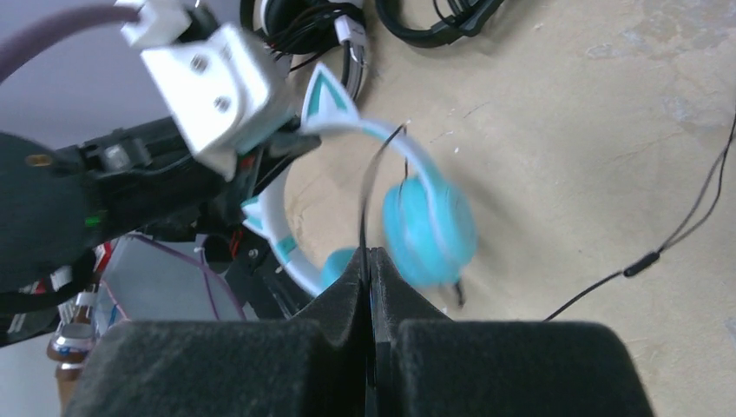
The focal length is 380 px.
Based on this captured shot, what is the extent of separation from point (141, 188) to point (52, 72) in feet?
1.825

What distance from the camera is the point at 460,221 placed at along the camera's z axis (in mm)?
284

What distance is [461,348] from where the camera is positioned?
0.105 ft

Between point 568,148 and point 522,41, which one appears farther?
point 522,41

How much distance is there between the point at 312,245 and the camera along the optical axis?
1.648 feet

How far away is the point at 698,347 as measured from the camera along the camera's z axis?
0.888 ft

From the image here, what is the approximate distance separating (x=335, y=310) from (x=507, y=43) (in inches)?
14.79

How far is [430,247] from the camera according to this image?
0.272 m

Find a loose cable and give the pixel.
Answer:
[686,221]

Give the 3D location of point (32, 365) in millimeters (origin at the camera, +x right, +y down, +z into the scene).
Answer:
(-1532, 673, 1668)

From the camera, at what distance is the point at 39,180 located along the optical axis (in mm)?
153

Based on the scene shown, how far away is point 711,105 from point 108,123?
0.833 meters

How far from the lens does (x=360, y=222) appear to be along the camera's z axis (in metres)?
0.443

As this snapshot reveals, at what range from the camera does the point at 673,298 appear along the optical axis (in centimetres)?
28.2

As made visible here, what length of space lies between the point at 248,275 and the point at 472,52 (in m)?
0.424

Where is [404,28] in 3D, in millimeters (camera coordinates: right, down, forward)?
(31, -203, 408)

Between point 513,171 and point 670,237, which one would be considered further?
point 513,171

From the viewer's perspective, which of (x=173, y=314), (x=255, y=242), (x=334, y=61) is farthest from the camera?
(x=173, y=314)
